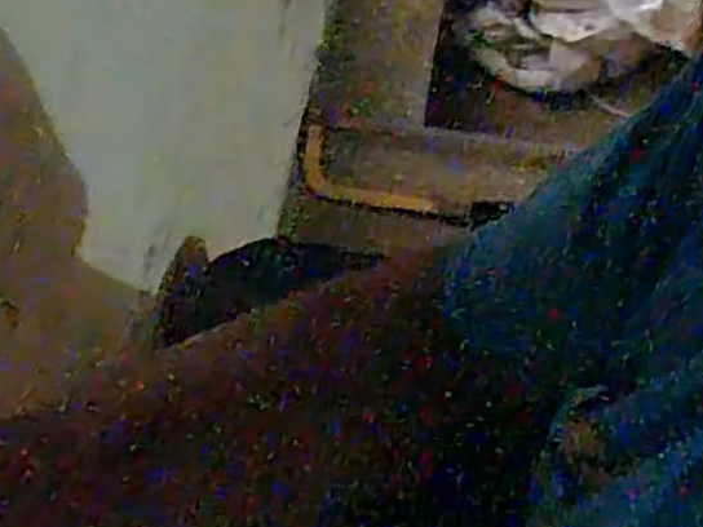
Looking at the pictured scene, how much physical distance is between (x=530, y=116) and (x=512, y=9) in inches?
5.67

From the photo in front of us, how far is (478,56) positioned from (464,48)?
0.022m

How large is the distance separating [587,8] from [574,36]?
0.039 meters

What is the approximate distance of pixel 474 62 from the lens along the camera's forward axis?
121.7 cm

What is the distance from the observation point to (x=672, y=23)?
116.0 cm

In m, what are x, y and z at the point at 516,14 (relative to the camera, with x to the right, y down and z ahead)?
(0.219, -0.331, 1.202)

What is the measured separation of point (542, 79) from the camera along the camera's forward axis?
1.212 meters

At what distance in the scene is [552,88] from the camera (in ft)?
3.986

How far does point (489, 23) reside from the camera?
120.8 cm

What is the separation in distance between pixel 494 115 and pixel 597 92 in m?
0.141

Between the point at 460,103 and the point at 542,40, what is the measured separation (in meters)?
0.136

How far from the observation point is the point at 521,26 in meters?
1.203

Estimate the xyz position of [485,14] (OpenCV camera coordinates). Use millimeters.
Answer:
(178, -332, 1205)

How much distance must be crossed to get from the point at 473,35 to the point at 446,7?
5.4 cm

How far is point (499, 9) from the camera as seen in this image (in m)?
1.203

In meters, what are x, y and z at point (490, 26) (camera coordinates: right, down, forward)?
(0.185, -0.317, 1.208)

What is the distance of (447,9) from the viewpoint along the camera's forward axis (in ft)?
4.008

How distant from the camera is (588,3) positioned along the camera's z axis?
1169 millimetres
